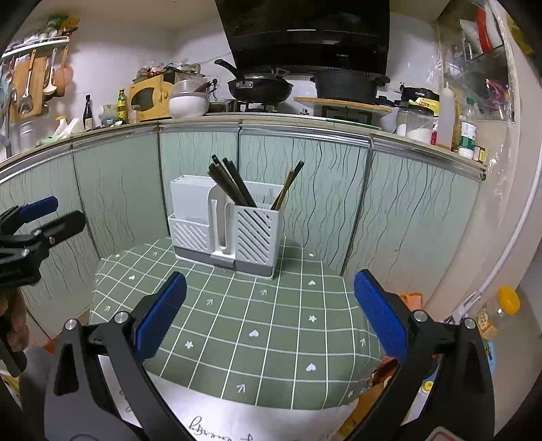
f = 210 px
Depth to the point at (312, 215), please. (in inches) 28.3 inches
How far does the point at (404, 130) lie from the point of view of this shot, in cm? 57.4 centimeters
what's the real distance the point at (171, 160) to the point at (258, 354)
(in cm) 87.6 centimeters
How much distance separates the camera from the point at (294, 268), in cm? 47.2 centimeters
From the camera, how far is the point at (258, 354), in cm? 27.1 centimeters
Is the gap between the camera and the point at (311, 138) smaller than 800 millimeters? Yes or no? yes
